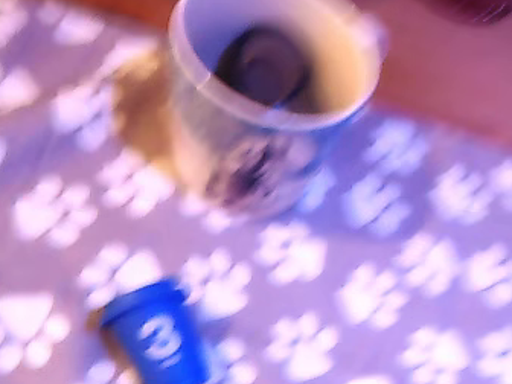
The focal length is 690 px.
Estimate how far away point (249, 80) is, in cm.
30.5
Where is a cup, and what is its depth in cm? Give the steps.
Location: (247, 156)
Opposite edges: (169, 24), (334, 139)
Size in pixels = √((334 - 169)² + (139 - 24)²) = 201 px
Actual size ≈ 7.6 cm
Distance = focal length · actual size / size in pixels = 690 · 7.6 / 201 = 26.1 cm
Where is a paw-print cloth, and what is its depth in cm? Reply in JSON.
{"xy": [454, 282], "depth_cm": 34.8}
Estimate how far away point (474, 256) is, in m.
0.359
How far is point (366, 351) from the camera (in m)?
0.314
